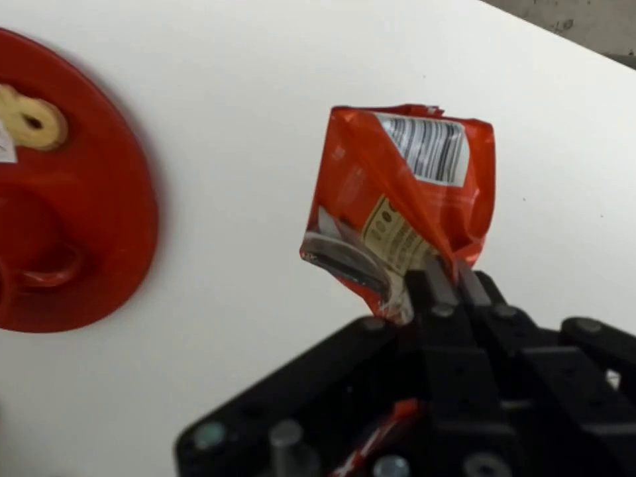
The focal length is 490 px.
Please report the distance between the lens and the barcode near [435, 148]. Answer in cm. 16.7
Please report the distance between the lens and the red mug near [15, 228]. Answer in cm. 37.9
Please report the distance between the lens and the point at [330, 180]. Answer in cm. 18.5
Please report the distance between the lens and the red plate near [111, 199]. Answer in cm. 40.7
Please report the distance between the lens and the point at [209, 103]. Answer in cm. 37.3
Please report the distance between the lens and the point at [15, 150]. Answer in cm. 40.3
